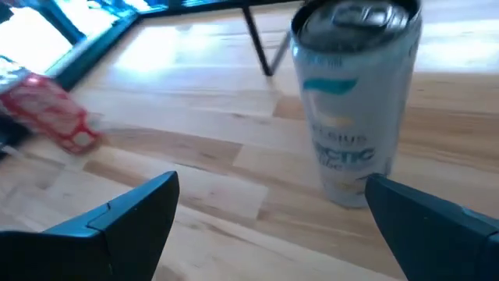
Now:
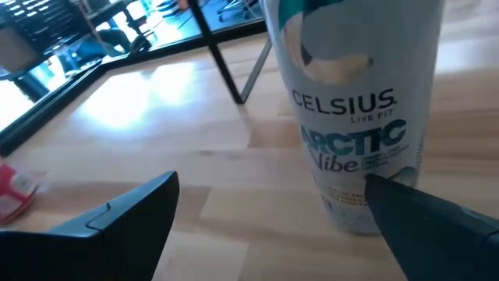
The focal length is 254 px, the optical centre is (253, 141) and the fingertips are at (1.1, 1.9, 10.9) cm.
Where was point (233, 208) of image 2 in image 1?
[257, 162]
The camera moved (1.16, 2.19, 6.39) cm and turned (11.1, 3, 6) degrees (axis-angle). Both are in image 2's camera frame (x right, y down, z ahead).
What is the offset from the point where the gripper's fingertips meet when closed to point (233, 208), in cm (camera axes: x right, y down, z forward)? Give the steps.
Same point in image 1: (257, 162)
Lens distortion: small, but there's too little parallax to triangulate reliably
Depth ≈ 20.1 cm
Right of the camera = (x - centre x) × depth / focal length = (233 - 253) × 20.1 / 254 = -1.6 cm
Down from the camera = (y - centre y) × depth / focal length = (208 - 141) × 20.1 / 254 = 5.3 cm
From the fingertips = (right, down, depth) - fingertips = (-1.6, 5.3, 20.1) - (1.1, 1.9, 10.9) = (-2.7, 3.4, 9.2) cm
Between the fingers? no
